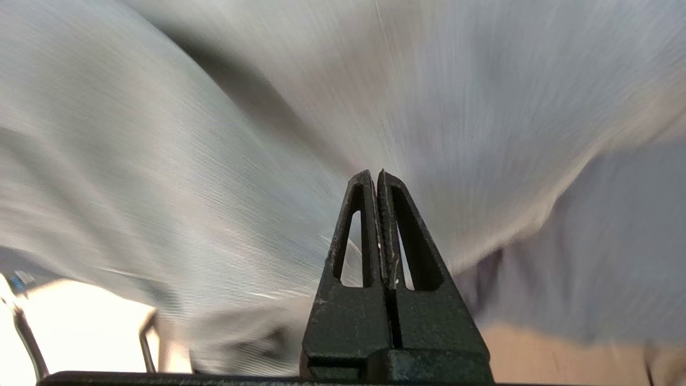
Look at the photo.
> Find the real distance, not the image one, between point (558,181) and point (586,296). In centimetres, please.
That's roughly 7 centimetres.
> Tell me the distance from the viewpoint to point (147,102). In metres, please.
Maybe 0.17 metres.
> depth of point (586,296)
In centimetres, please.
Estimated at 19 centimetres.
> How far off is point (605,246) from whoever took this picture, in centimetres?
Roughly 18 centimetres from the viewpoint.
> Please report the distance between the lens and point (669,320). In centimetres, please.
19 centimetres.
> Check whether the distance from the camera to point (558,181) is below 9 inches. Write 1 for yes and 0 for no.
1
